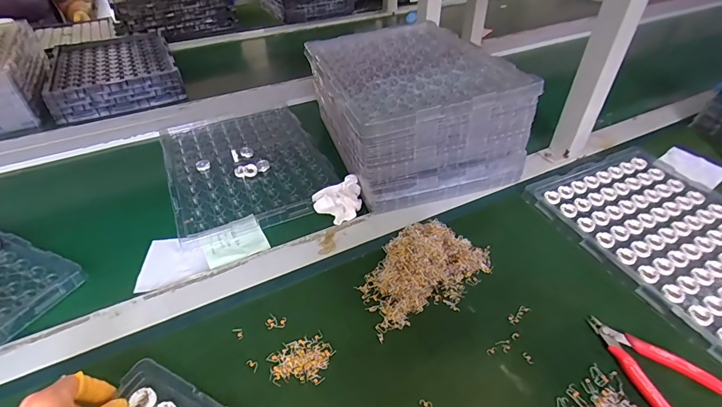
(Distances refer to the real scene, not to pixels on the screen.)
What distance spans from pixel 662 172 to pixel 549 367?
42.9 cm

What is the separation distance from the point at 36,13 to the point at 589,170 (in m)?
1.88

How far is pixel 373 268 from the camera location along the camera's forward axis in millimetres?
494

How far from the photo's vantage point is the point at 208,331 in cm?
42.8

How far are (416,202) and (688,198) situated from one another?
0.41 meters

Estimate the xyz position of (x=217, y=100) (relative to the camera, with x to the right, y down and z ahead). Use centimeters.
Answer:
(-31.8, -22.7, 84.9)

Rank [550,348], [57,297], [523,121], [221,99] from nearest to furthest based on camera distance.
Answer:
[550,348] < [57,297] < [523,121] < [221,99]

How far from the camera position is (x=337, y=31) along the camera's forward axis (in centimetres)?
144.4

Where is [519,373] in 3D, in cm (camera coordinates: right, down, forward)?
(16.3, 17.6, 39.6)

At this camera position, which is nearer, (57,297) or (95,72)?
(57,297)

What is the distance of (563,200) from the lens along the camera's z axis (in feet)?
1.89

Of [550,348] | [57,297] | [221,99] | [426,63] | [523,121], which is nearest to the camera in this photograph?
[550,348]

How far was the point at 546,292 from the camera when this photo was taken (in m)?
0.46

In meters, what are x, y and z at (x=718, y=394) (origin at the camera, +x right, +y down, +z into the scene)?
(0.352, 0.189, 0.378)

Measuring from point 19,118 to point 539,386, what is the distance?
1.00 meters

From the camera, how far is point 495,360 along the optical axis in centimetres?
40.8

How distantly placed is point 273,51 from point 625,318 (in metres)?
1.21

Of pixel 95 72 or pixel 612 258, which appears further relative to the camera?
pixel 95 72

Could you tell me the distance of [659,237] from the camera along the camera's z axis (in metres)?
0.52

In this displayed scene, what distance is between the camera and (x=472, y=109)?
1.642 feet

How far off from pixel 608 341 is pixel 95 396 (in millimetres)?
507

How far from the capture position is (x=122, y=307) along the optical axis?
0.45 meters

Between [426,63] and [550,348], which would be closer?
[550,348]
